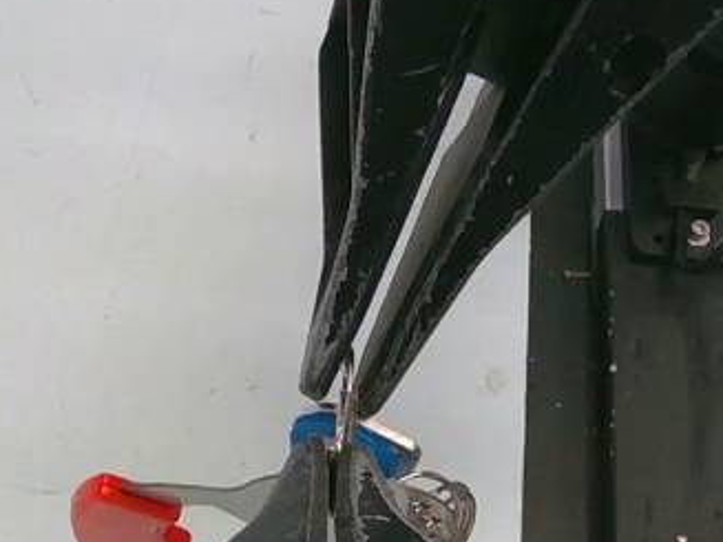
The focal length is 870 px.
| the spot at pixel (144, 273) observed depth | 46.5 cm |
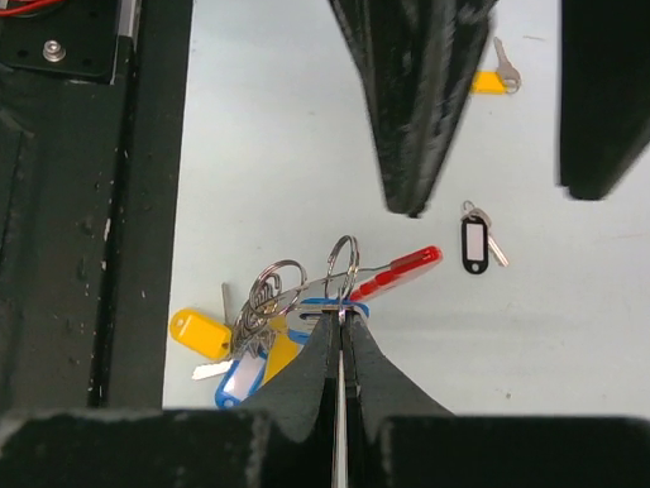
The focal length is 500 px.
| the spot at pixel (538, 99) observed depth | 45.0 cm |
